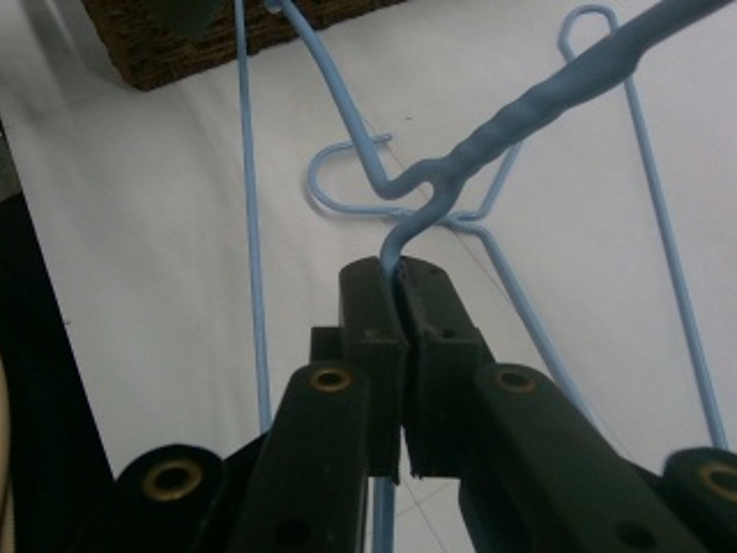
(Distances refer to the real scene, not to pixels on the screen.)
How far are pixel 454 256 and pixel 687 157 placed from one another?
16.1 centimetres

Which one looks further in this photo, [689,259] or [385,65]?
[385,65]

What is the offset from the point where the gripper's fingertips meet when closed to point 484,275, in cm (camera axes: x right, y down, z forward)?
(5.7, -0.7, 15.1)

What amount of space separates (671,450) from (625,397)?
0.091 feet

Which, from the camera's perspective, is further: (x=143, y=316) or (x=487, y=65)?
(x=487, y=65)

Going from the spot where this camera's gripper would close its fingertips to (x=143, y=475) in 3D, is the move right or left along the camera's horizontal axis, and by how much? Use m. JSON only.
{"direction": "left", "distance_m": 0.028}

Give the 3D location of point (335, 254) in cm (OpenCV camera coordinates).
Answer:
(-1.8, -1.2, 26.5)

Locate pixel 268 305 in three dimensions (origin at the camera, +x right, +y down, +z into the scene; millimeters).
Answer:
(-51, 14, 250)

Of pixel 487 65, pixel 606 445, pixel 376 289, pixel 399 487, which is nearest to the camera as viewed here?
pixel 606 445

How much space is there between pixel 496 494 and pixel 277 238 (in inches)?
8.61

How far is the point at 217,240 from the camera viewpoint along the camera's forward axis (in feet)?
0.872

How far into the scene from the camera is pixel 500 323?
251 millimetres

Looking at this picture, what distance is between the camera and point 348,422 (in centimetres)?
6.3

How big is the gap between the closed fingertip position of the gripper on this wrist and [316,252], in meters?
0.157

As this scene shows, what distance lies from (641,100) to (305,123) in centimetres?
21.5

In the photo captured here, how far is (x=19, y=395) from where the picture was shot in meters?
0.286

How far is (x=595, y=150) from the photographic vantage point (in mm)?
306

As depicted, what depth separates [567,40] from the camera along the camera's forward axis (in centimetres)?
35.2

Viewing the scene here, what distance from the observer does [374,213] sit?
0.277 m

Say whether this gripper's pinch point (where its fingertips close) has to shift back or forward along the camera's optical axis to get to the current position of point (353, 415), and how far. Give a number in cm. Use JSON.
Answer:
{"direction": "back", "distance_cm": 4.8}

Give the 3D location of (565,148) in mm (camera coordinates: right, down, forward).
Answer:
(118, -77, 306)

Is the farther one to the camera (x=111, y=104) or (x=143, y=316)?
(x=111, y=104)

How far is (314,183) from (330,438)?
0.233 metres

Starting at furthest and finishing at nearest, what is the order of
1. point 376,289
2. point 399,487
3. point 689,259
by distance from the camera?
point 689,259 > point 399,487 > point 376,289

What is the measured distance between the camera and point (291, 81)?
32.3 centimetres

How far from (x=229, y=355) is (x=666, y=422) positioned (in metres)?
0.204

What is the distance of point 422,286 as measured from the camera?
9.8cm
